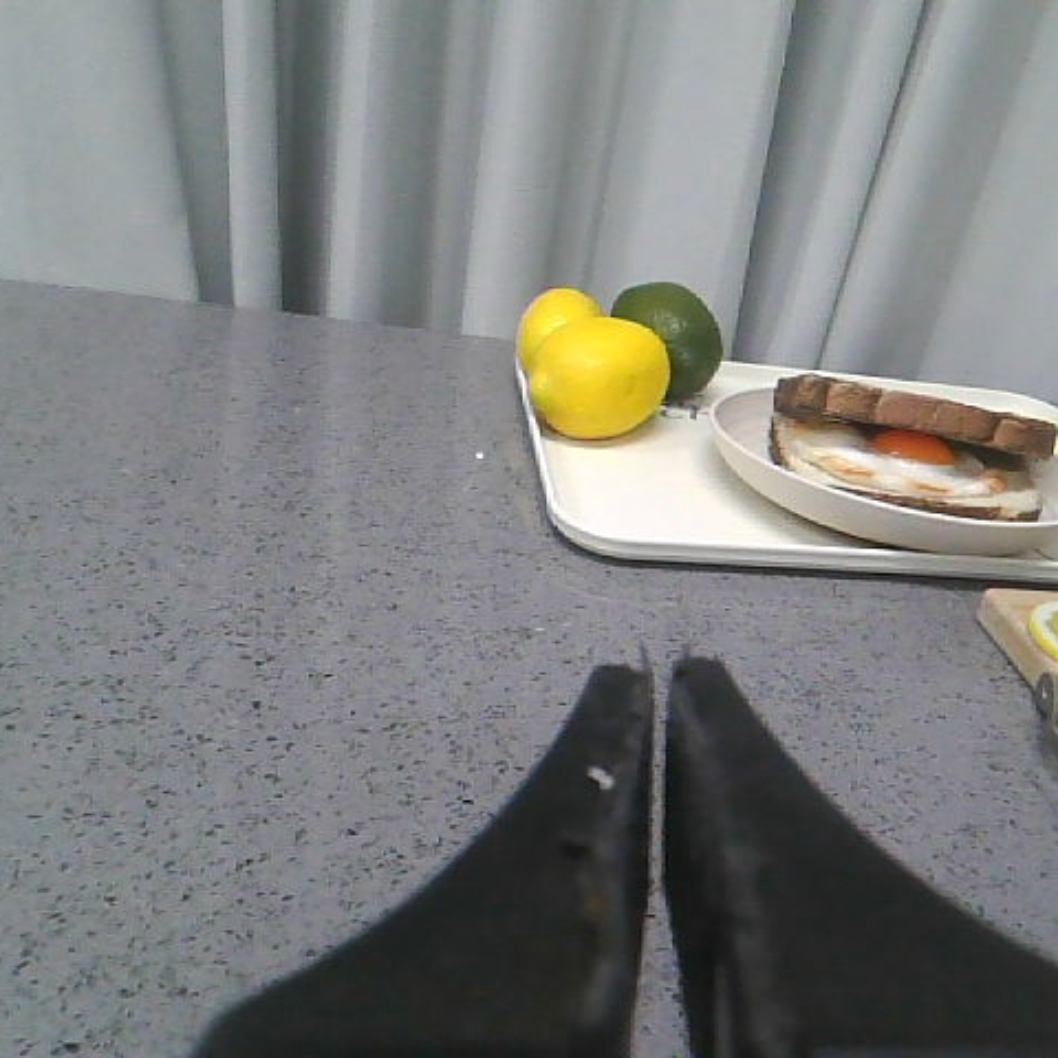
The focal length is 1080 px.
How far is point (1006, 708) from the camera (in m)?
0.400
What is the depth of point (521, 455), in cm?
54.6
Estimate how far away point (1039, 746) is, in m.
0.382
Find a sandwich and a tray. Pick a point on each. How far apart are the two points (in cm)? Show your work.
Sandwich: pixel (891, 446), depth ≈ 54.6 cm
Tray: pixel (651, 494), depth ≈ 52.8 cm
Difference in the image plane ≈ 12.4 cm
Depth difference = 54.6 - 52.8 = 1.8 cm
Distance = sqrt(difference in the image plane^2 + depth difference^2) = sqrt(12.4^2 + 1.8^2) = 12.5 cm
